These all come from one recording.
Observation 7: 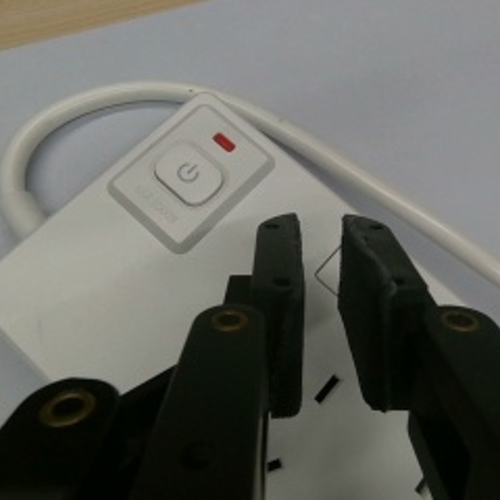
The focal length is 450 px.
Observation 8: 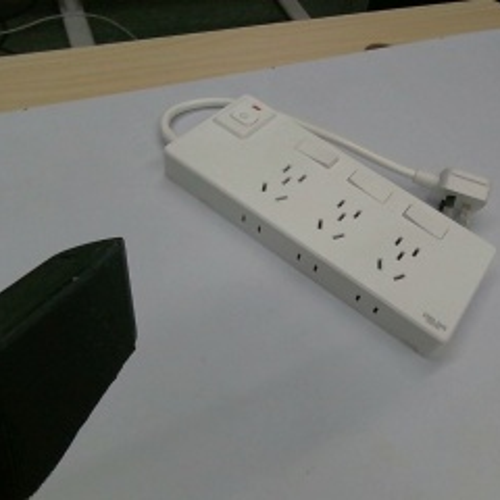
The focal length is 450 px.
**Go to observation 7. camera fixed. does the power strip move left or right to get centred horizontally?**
right

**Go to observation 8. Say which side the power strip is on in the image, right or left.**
right

